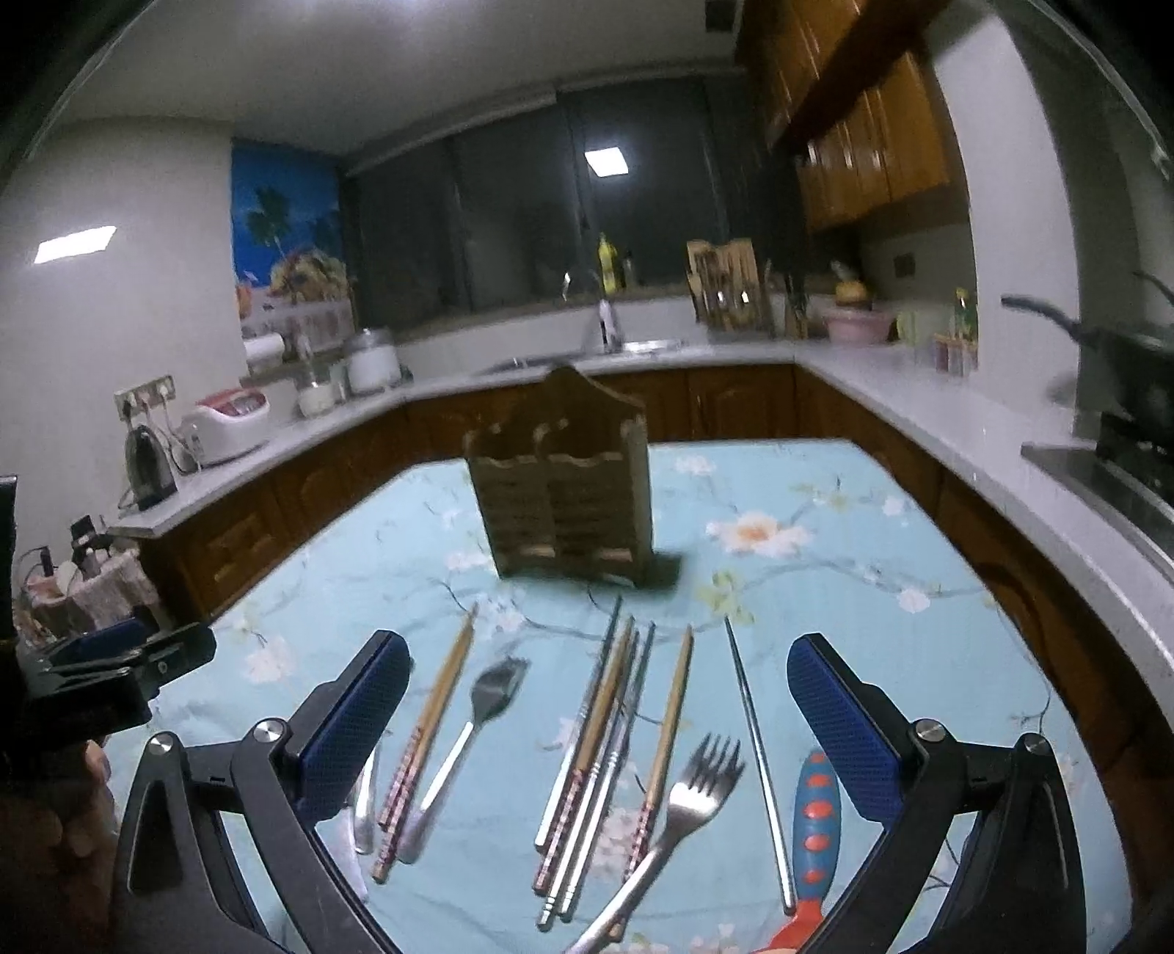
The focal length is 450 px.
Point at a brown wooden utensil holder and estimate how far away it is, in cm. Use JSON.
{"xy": [566, 490], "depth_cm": 38.7}
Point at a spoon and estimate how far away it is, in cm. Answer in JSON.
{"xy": [470, 734], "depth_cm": 26.6}
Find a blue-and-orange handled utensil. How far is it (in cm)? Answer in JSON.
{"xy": [813, 823], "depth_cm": 16.6}
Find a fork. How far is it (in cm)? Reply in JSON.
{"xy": [672, 815], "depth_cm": 19.8}
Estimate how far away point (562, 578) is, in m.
0.428
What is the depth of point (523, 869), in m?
0.175
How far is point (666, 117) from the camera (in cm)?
164.5
